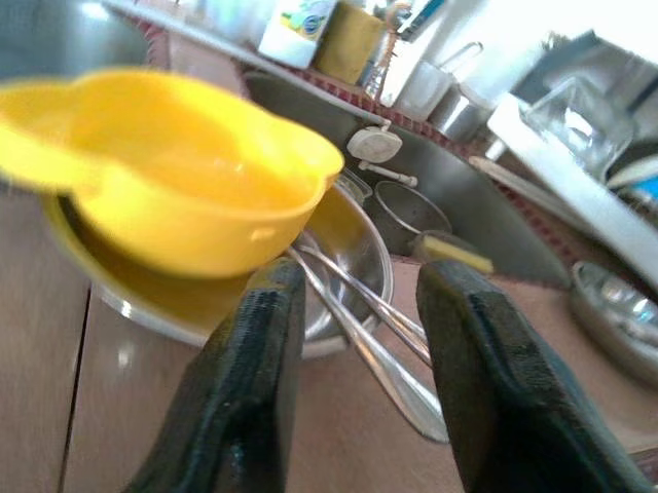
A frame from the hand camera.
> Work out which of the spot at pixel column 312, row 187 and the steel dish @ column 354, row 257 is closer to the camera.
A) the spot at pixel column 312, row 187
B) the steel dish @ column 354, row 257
A)
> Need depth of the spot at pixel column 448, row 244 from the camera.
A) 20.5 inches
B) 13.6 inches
A)
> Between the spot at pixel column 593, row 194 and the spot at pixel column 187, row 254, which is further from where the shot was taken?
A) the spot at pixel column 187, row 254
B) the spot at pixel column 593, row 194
B)
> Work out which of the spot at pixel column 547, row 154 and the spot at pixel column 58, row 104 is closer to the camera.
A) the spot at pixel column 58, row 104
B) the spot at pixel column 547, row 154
A)
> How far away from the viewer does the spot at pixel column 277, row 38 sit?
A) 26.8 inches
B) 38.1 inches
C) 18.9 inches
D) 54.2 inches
C)
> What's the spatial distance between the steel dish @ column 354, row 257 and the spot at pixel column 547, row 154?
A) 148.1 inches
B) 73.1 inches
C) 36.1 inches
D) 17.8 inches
D)
